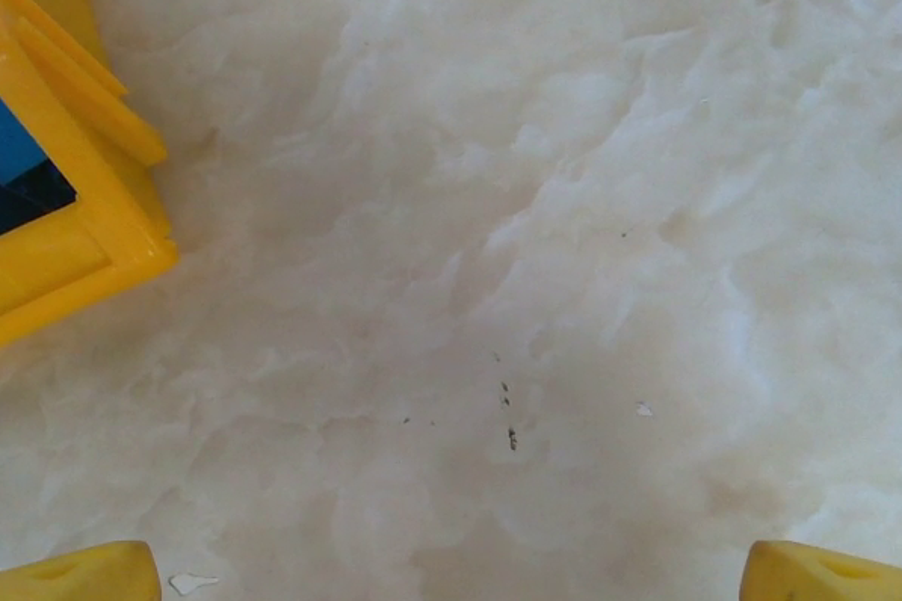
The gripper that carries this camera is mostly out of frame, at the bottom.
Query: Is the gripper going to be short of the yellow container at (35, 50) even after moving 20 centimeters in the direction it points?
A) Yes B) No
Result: B)
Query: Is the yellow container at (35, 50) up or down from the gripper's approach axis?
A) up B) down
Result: A)
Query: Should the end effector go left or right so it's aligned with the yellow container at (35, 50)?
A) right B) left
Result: B)
